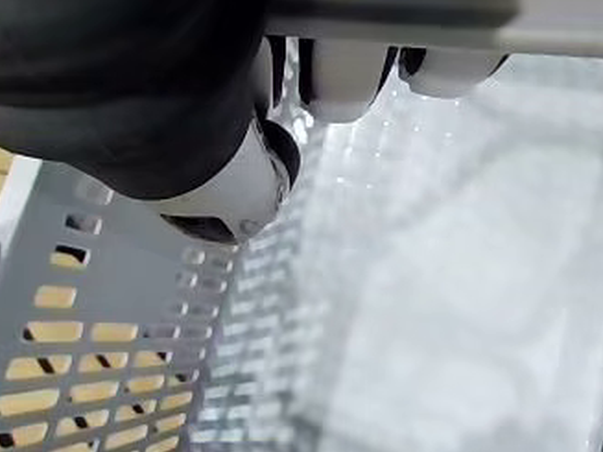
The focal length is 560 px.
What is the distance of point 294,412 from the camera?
33.5 centimetres

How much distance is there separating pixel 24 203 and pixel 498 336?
0.250 m

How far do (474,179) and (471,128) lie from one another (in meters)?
0.030

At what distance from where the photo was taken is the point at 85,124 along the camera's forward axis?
0.063 metres

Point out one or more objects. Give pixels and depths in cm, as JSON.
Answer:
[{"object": "slotted basket wall", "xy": [96, 417], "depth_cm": 27.5}]

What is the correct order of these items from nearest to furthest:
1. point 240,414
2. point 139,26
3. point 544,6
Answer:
point 139,26 → point 544,6 → point 240,414

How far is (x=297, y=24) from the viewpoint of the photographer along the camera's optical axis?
0.254ft

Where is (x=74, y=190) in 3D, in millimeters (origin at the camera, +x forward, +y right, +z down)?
(219, -93, -14)

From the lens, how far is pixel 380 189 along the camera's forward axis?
343mm

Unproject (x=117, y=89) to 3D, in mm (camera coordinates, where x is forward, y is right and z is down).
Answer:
(58, -20, -15)

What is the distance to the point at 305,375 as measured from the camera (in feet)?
1.111

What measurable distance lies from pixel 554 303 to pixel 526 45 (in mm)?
262

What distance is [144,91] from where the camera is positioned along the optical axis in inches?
2.37

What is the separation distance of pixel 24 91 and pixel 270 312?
30.1 cm

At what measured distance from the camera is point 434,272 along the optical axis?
0.333 meters

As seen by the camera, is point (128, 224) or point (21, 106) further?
point (128, 224)

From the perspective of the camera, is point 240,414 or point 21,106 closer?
point 21,106

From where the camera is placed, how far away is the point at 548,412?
0.306m
